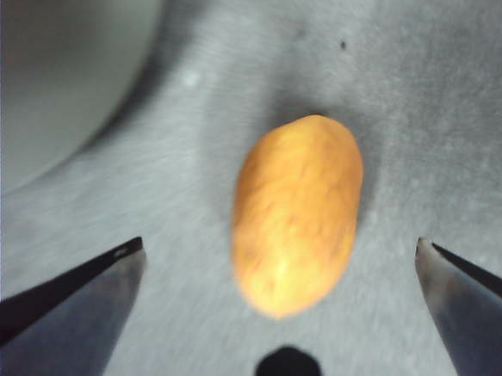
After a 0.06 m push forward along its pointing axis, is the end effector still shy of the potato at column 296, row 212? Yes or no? no
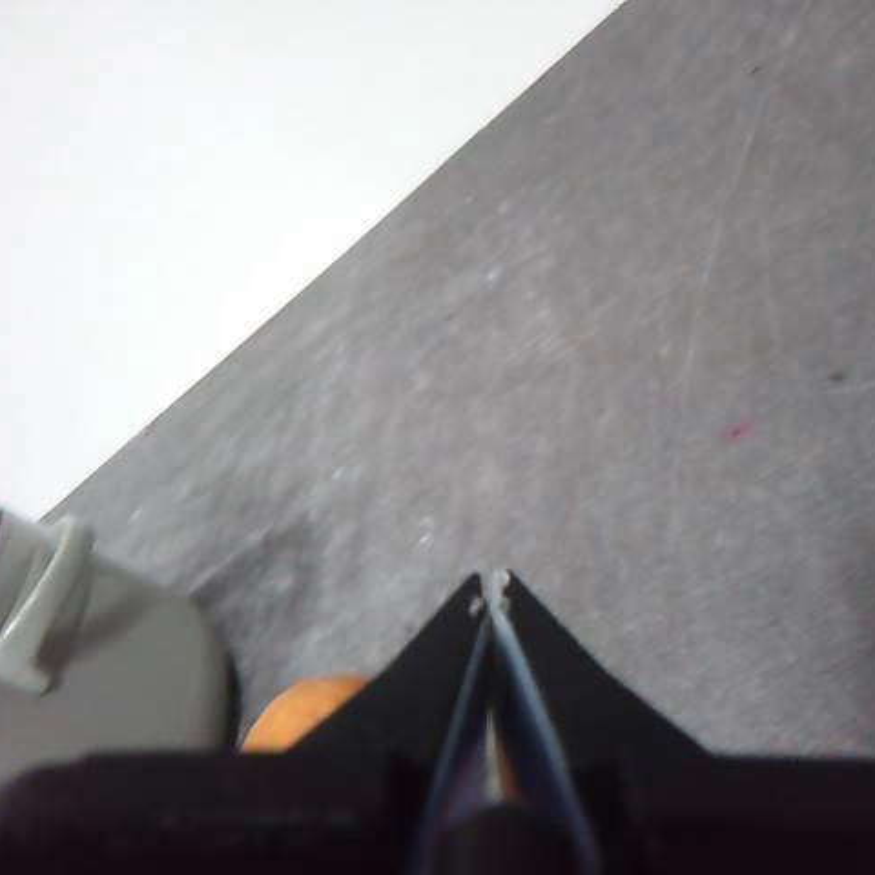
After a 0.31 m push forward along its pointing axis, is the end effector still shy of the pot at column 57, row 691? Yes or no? no
